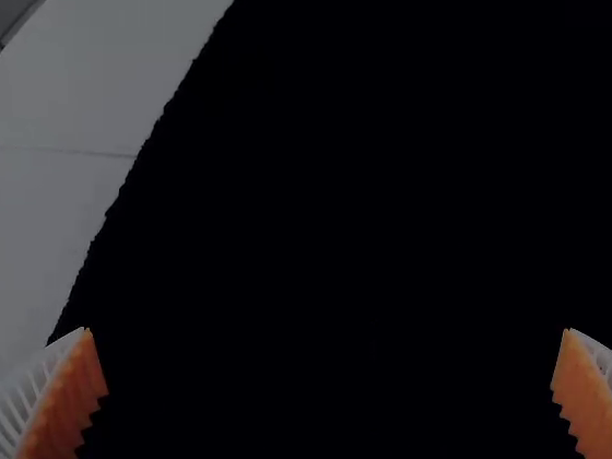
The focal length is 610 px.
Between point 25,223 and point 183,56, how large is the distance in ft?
0.50

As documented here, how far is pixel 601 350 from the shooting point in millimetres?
109

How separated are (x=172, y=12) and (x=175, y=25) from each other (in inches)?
0.82

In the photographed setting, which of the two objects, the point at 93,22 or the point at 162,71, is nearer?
the point at 162,71

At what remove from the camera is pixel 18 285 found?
0.902ft

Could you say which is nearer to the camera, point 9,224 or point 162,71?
point 9,224

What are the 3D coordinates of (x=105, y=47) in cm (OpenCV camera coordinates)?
(-14.6, -13.2, 39.3)

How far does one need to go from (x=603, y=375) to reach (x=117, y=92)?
0.33 meters

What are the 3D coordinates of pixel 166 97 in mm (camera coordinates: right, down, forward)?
(-85, -80, 349)

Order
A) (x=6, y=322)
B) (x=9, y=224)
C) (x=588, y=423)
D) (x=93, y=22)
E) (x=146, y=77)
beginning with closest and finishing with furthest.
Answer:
1. (x=588, y=423)
2. (x=6, y=322)
3. (x=9, y=224)
4. (x=146, y=77)
5. (x=93, y=22)

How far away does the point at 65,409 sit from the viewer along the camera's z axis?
0.10 meters

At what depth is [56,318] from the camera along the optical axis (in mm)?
262

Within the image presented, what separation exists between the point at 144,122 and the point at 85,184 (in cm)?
5.2

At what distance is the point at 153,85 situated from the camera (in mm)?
358

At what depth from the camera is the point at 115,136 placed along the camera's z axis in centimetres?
33.3

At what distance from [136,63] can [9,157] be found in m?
0.11

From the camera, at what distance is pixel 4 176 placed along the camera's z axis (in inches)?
12.75

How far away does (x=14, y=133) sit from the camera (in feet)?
1.14

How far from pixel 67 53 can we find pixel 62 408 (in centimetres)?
36.3

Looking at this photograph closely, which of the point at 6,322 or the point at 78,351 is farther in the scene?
the point at 6,322

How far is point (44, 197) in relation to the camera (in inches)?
12.19

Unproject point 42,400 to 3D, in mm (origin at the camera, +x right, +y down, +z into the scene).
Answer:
(-49, 31, 97)

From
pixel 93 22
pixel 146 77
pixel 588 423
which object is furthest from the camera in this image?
pixel 93 22
